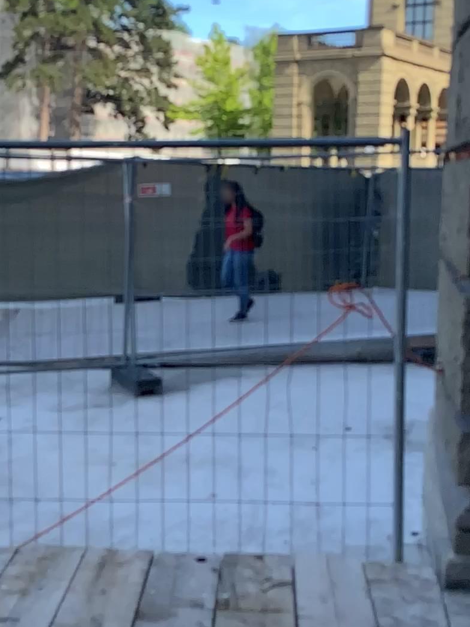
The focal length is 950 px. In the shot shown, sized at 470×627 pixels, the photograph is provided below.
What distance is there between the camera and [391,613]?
3.45 m

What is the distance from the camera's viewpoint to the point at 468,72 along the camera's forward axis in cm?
346

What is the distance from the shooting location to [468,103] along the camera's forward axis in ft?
11.4

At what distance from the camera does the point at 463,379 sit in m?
3.60

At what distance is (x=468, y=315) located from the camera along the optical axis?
3576 mm

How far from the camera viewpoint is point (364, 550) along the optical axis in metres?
4.64

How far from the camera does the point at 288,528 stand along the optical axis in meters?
4.98
